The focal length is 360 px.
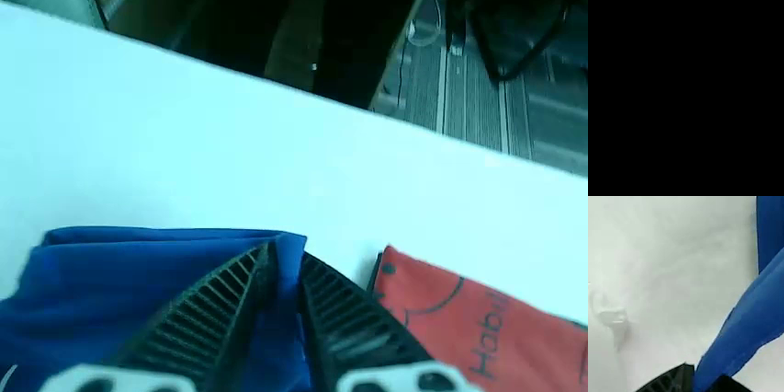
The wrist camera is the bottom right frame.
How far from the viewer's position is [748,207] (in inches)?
7.63

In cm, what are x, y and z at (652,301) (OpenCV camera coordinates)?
(-2.0, 0.5, 21.8)

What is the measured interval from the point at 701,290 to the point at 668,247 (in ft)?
0.102

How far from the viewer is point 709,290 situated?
0.207 meters

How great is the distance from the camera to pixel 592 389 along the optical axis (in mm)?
187

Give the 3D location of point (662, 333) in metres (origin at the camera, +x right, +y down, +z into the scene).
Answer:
(-0.015, 0.024, 0.219)

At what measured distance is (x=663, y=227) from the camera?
0.210m

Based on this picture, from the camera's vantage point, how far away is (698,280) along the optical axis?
0.683ft

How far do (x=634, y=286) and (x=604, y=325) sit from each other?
0.043 m

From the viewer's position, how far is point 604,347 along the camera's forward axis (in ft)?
0.598

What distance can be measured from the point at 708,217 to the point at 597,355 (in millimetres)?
95

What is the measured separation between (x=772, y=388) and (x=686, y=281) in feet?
0.263

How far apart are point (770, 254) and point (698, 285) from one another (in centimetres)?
4.8

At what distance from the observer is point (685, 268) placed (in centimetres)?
20.9

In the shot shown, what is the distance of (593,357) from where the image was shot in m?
0.182

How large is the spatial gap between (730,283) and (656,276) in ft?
0.146

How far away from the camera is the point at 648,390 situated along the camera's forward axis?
115 millimetres

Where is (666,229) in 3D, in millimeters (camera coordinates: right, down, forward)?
(-11, -36, 210)
